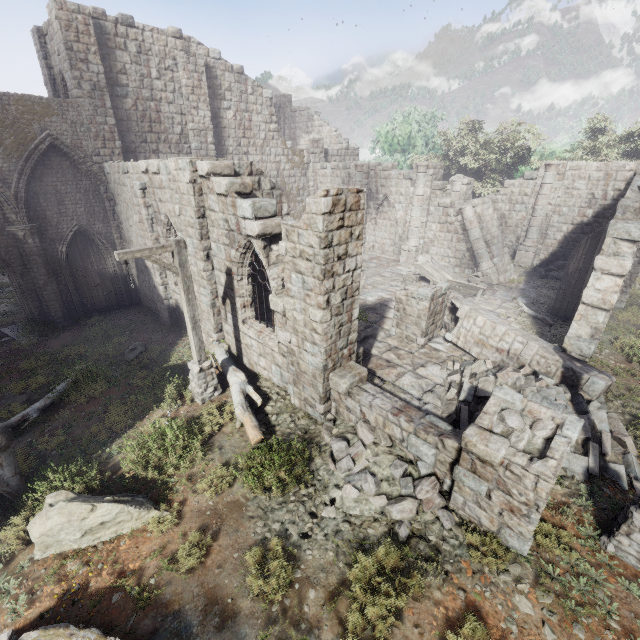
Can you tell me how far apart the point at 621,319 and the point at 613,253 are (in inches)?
238

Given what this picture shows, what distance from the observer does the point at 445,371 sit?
32.9 feet

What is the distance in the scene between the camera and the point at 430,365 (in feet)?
34.2

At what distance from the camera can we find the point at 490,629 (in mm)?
4555

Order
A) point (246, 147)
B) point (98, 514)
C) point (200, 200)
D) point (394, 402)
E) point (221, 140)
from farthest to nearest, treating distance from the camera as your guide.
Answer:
point (246, 147)
point (221, 140)
point (200, 200)
point (394, 402)
point (98, 514)

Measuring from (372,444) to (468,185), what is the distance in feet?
70.1

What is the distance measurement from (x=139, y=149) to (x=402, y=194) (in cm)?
1517

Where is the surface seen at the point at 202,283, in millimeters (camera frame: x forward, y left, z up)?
(10977, 4030, 1252)

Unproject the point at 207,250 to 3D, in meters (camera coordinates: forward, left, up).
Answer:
(10.35, 3.64, 2.25)

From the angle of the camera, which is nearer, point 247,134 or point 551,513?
point 551,513

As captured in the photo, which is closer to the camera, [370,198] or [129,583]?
[129,583]

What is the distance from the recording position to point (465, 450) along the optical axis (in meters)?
5.53

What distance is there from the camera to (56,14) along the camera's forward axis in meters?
13.0

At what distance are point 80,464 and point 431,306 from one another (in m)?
10.8

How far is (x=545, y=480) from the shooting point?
4680 millimetres

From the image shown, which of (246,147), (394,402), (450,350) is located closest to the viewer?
(394,402)

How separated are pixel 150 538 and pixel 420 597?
4.80 meters

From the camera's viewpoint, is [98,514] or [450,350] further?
[450,350]

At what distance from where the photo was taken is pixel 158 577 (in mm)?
5340

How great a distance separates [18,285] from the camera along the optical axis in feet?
47.9

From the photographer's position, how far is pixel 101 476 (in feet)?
23.2

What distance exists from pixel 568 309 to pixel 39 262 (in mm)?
23390

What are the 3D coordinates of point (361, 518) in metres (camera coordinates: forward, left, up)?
(6.04, -0.78, -3.75)
